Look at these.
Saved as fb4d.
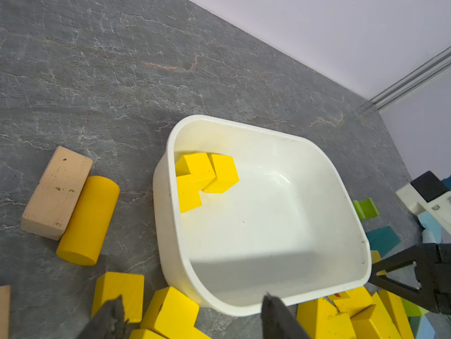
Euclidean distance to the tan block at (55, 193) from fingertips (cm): 14
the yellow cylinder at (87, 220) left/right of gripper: left
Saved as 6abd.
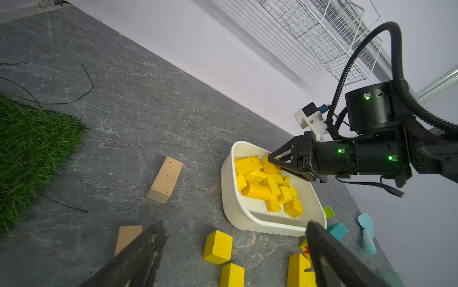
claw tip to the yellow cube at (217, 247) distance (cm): 16
